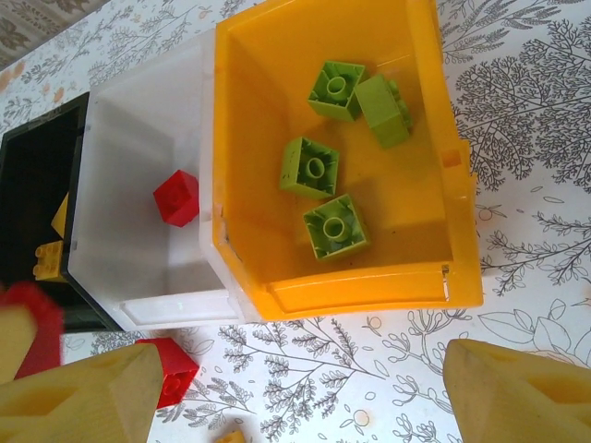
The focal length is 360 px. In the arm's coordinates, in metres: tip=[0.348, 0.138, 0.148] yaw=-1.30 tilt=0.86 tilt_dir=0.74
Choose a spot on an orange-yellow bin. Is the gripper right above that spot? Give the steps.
Orange-yellow bin: at (369, 293)
Going straight down, the gripper lands at: (408, 342)
Offset right in the picture ≈ -0.009 m
Offset up in the picture ≈ 0.025 m
Picture right, in the arm's axes = (cos(yaw), sin(yaw)) = (cos(-1.30), sin(-1.30)) = (0.267, -0.964)
Picture up, in the arm's axes = (-sin(yaw), cos(yaw)) = (0.964, 0.267)
Move = offset right × picture right + offset up × picture up = -0.009 × (0.267, -0.964) + 0.025 × (0.964, 0.267) = (0.022, 0.015) m
Target = tip + move = (0.348, 0.138) + (0.022, 0.015) = (0.370, 0.153) m
Distance to move = √(0.022² + 0.015²) = 0.027 m
Lined up (within 0.02 m)? 0.027 ≥ 0.02, so no
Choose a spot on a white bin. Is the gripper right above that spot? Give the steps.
White bin: at (130, 157)
Going straight down, the gripper lands at: (408, 342)
Offset right in the picture ≈ -0.190 m
Offset up in the picture ≈ 0.142 m
Picture right, in the arm's axes = (cos(yaw), sin(yaw)) = (cos(-1.30), sin(-1.30)) = (0.267, -0.964)
Picture up, in the arm's axes = (-sin(yaw), cos(yaw)) = (0.964, 0.267)
Move = offset right × picture right + offset up × picture up = -0.190 × (0.267, -0.964) + 0.142 × (0.964, 0.267) = (0.086, 0.221) m
Target = tip + move = (0.348, 0.138) + (0.086, 0.221) = (0.434, 0.359) m
Distance to move = √(0.086² + 0.221²) = 0.237 m
Lined up (within 0.02 m)? 0.237 ≥ 0.02, so no
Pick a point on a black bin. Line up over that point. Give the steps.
Black bin: at (32, 157)
Going straight down, the gripper lands at: (408, 342)
Offset right in the picture ≈ -0.309 m
Offset up in the picture ≈ 0.166 m
Picture right, in the arm's axes = (cos(yaw), sin(yaw)) = (cos(-1.30), sin(-1.30)) = (0.267, -0.964)
Picture up, in the arm's axes = (-sin(yaw), cos(yaw)) = (0.964, 0.267)
Move = offset right × picture right + offset up × picture up = -0.309 × (0.267, -0.964) + 0.166 × (0.964, 0.267) = (0.078, 0.342) m
Target = tip + move = (0.348, 0.138) + (0.078, 0.342) = (0.426, 0.480) m
Distance to move = √(0.078² + 0.342²) = 0.351 m
Already lined up (within 0.02 m)? 0.351 ≥ 0.02, so no
